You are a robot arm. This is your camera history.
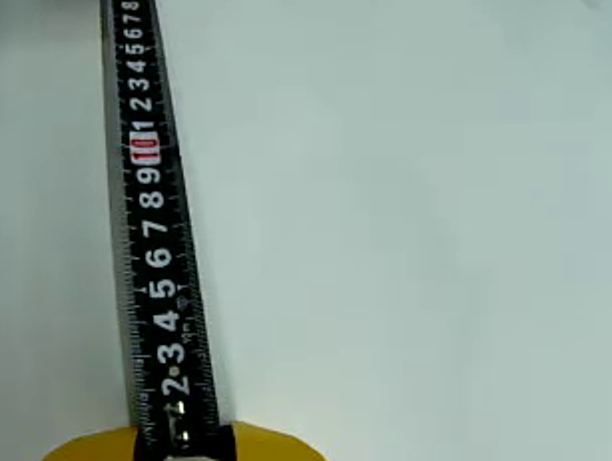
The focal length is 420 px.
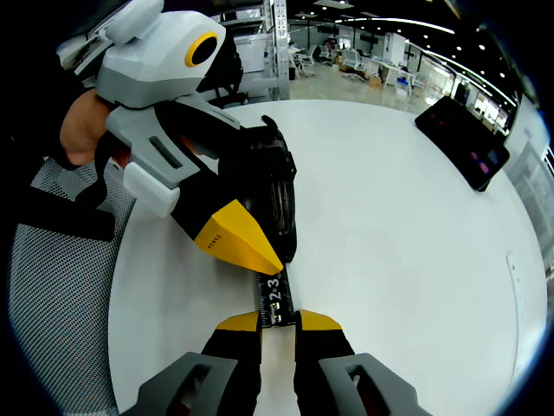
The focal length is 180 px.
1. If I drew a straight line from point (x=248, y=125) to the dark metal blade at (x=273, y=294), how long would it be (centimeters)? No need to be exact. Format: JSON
{"answer_cm": 30}
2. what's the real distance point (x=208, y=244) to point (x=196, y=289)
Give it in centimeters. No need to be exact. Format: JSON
{"answer_cm": 8}
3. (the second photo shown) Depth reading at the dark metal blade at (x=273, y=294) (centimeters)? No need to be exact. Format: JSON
{"answer_cm": 11}
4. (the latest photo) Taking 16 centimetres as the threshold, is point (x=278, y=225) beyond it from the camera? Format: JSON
{"answer": false}
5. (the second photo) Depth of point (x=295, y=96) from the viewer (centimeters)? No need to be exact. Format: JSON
{"answer_cm": 214}
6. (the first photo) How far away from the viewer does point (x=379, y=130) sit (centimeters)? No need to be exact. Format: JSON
{"answer_cm": 18}
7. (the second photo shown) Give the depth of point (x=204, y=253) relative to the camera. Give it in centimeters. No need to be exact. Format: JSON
{"answer_cm": 16}
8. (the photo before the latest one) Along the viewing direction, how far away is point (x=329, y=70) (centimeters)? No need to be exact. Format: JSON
{"answer_cm": 19}
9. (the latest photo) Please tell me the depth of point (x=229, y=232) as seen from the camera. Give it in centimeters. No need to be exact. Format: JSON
{"answer_cm": 8}
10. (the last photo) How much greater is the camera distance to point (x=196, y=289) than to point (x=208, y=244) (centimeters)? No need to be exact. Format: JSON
{"answer_cm": 5}
